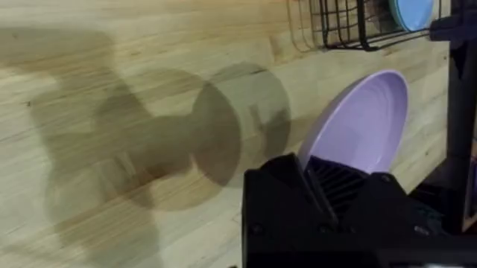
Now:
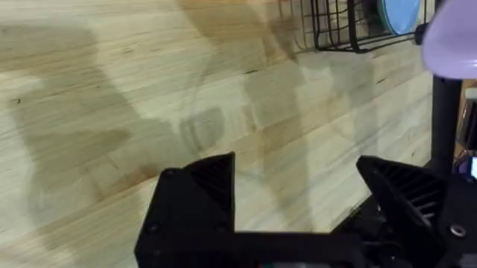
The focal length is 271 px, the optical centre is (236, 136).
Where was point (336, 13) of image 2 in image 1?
[346, 10]
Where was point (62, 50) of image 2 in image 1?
[70, 53]
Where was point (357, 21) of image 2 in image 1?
[368, 18]
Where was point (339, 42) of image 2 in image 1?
[349, 40]
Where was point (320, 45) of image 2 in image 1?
[329, 43]
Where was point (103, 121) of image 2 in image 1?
[111, 123]
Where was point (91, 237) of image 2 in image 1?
[100, 235]
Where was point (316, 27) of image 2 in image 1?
[325, 25]
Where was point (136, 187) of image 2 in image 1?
[143, 187]
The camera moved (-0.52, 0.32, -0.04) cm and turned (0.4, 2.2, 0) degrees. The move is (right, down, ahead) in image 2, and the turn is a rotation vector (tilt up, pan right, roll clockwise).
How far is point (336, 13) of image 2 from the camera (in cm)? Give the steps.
In image 1: (346, 10)
Lens distortion: small
With the camera's turn undone = (346, 10) rotated by (-0.4, -2.2, 0) degrees = (334, 14)
Disparity in x = 334 − 336 = -2 px, too small to triangulate
Estimated depth ≈ 49.9 cm
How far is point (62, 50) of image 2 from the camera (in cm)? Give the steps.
In image 1: (70, 53)
Lens distortion: small
With the camera's turn undone = (70, 53) rotated by (-0.4, -2.2, 0) degrees = (56, 53)
Disparity in x = 56 − 62 = -6 px, too small to triangulate
Estimated depth ≈ 25.9 cm
